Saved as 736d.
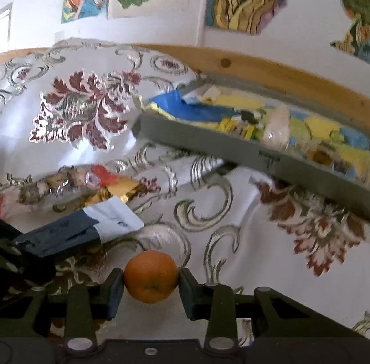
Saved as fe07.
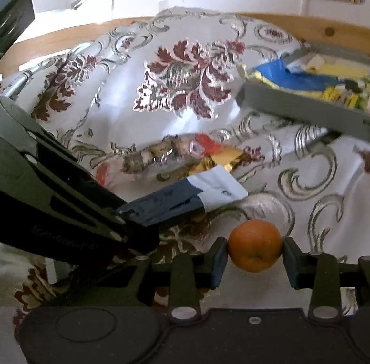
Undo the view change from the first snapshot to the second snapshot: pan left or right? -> right
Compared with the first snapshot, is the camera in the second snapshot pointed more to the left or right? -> left
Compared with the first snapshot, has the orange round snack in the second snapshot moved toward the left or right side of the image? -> right
